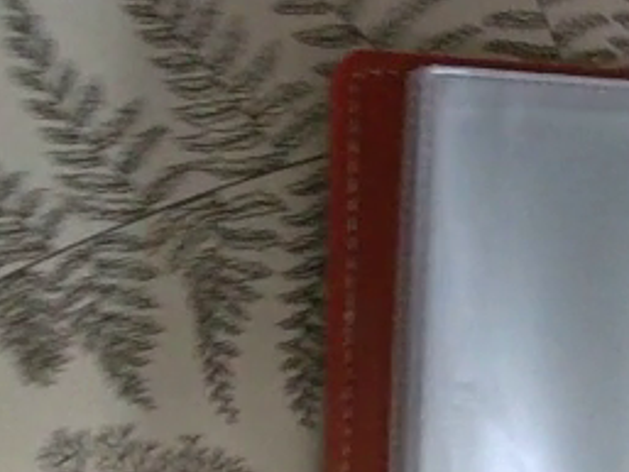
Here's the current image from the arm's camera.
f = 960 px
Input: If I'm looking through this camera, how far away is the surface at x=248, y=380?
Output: I'd estimate 0.153 meters.
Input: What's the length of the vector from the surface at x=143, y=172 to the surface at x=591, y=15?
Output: 0.079 meters
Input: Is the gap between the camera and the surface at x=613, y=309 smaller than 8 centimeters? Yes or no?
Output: no
